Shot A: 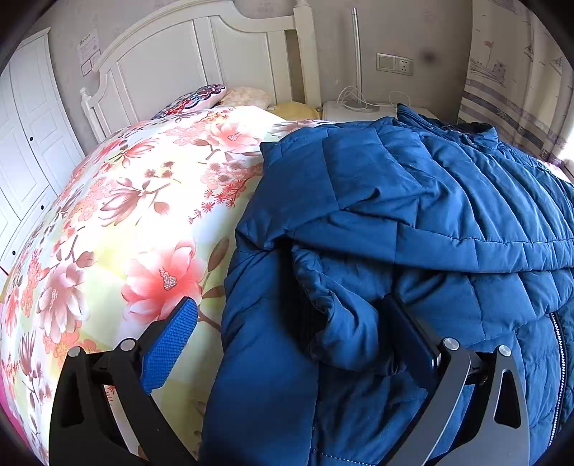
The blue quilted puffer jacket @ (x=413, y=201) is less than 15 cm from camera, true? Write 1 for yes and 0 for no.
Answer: 1
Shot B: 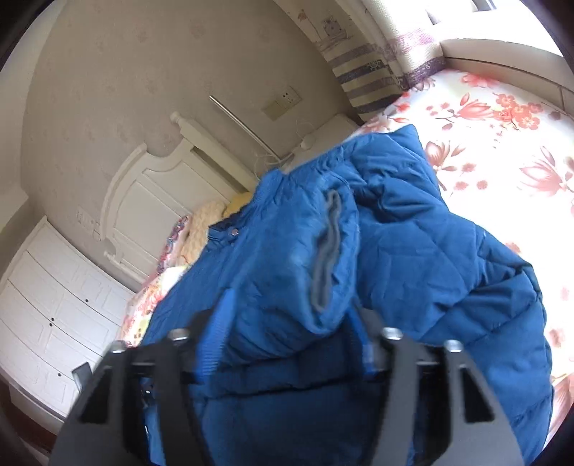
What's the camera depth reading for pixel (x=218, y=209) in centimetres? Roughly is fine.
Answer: 110 cm
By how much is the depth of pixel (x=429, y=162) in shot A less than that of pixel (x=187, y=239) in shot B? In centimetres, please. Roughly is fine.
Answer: 88 cm
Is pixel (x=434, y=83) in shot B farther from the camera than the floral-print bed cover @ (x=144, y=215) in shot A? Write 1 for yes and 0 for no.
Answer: 1
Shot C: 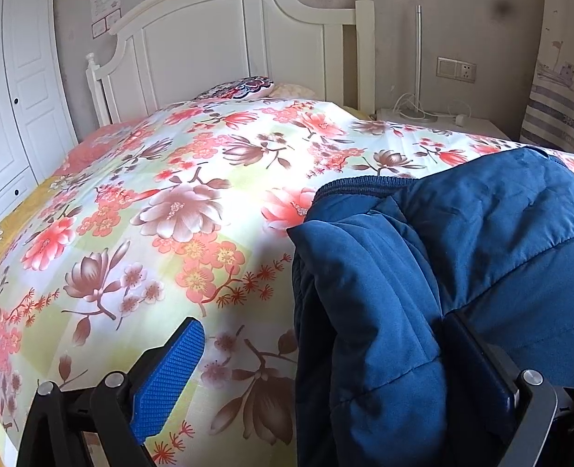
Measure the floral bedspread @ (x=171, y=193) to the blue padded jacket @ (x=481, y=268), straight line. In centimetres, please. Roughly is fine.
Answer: 25 cm
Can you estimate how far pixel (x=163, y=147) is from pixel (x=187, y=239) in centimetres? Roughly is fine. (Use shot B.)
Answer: 52 cm
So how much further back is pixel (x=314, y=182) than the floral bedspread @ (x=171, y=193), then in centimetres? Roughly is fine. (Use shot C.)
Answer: 7 cm
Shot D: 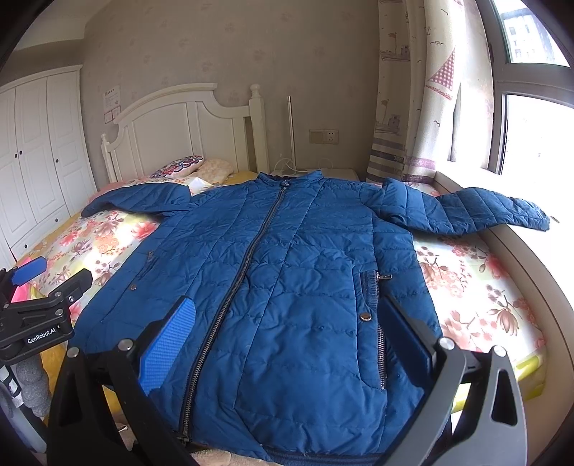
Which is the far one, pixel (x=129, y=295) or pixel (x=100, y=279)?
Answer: Pixel (x=100, y=279)
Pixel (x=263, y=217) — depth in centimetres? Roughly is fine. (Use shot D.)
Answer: 45 cm
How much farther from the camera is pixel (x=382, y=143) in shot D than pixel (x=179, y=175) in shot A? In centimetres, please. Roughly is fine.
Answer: 69 cm
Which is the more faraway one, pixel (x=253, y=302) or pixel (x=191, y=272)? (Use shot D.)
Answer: Pixel (x=191, y=272)
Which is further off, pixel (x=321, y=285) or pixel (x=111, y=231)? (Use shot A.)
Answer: Pixel (x=111, y=231)
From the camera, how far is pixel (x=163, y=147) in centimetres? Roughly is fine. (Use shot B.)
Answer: 98 cm
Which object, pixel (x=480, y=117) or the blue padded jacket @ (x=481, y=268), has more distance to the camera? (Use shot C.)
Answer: Pixel (x=480, y=117)
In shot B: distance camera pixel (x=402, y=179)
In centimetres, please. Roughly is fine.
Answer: 14 cm
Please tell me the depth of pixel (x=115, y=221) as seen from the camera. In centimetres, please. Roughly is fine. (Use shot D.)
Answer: 46 cm
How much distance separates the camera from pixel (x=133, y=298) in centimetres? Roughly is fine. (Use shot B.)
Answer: 60 cm
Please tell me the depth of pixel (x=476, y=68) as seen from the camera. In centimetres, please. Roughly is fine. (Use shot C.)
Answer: 82 cm
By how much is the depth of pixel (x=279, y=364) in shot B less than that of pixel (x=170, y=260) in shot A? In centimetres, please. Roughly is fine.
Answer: 5 cm
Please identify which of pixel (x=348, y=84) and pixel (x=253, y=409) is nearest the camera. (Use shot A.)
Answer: Pixel (x=253, y=409)
